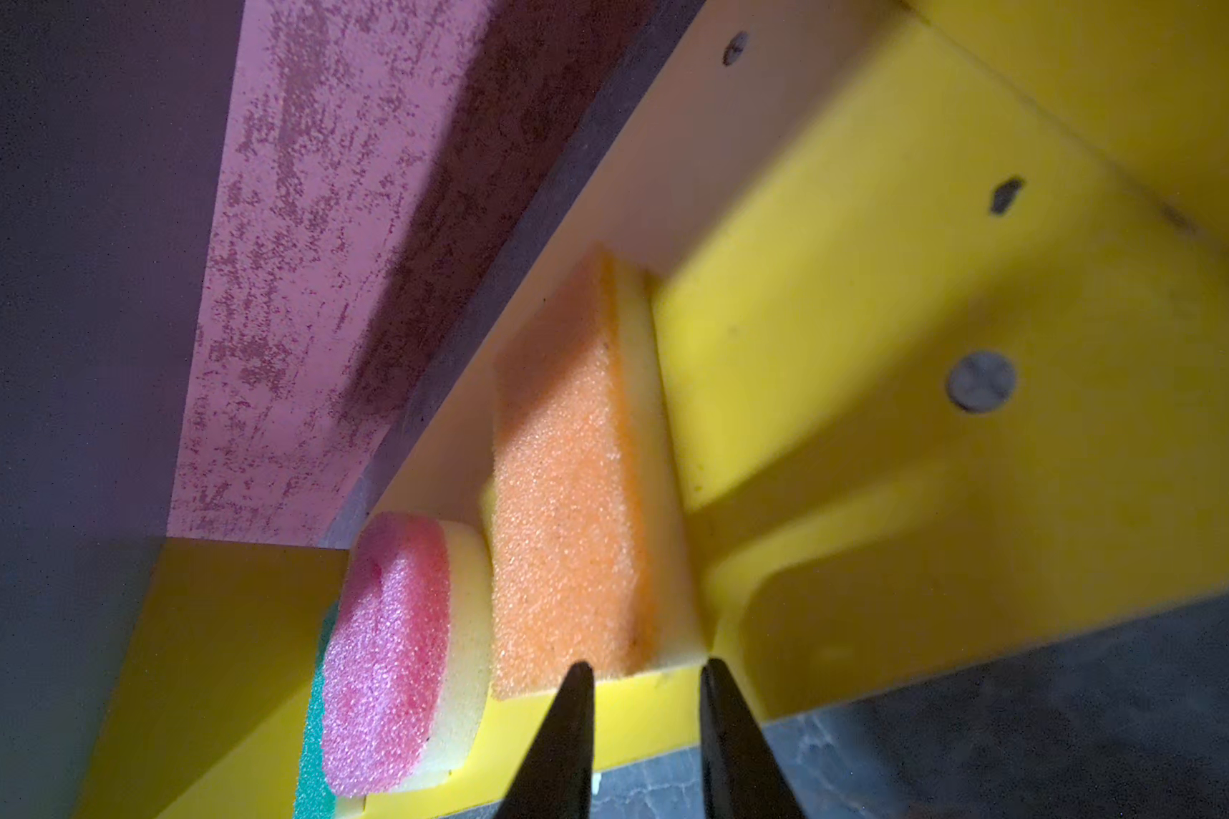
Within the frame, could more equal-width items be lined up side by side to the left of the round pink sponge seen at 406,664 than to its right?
No
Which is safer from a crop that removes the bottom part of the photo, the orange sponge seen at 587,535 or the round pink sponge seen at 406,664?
The orange sponge
